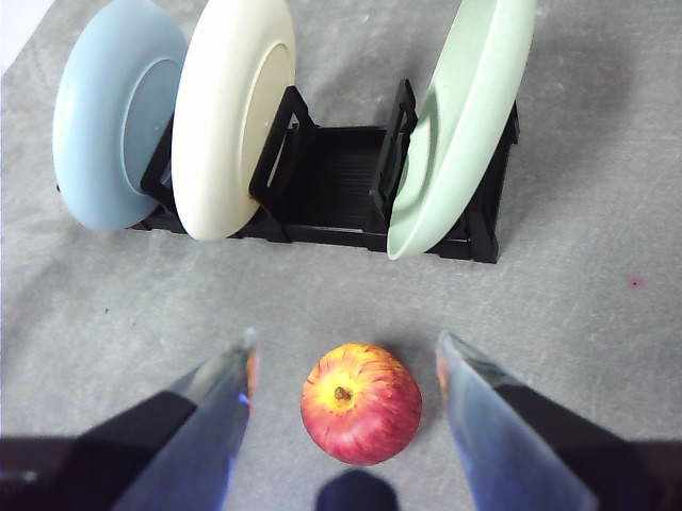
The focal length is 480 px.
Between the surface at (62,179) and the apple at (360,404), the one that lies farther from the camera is the surface at (62,179).
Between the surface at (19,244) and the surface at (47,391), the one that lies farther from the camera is the surface at (19,244).
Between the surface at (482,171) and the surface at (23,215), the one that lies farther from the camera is the surface at (23,215).
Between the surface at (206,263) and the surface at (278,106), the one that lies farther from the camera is the surface at (206,263).
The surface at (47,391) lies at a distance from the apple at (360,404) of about 346 mm.
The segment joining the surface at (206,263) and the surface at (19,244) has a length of 289 mm.
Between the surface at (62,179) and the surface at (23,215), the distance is 314 mm.
